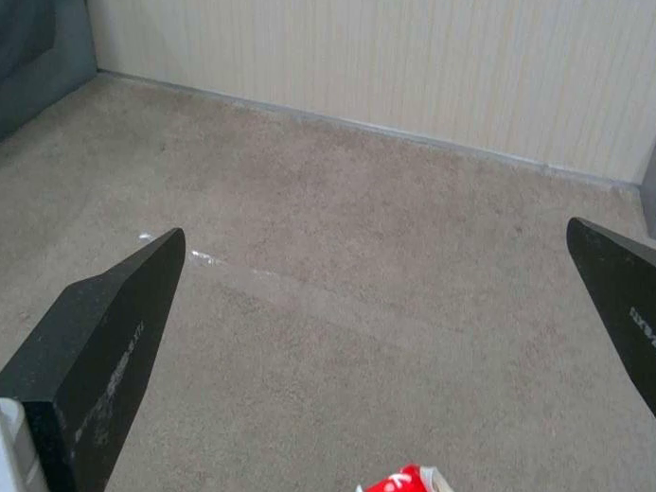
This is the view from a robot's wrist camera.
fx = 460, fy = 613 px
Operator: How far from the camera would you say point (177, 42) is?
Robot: roughly 104.8 centimeters
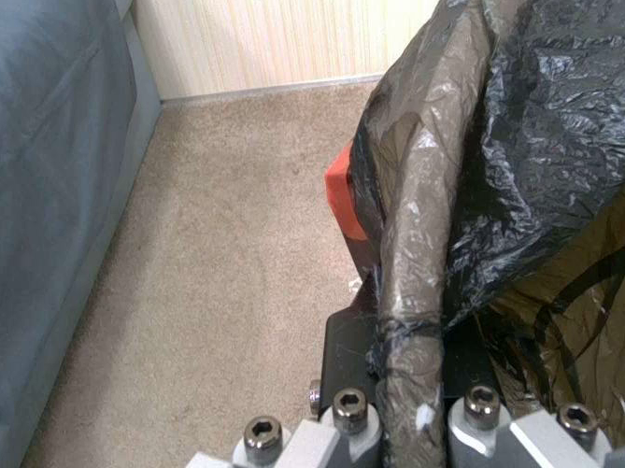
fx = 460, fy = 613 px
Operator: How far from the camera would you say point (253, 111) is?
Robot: roughly 96.9 centimeters
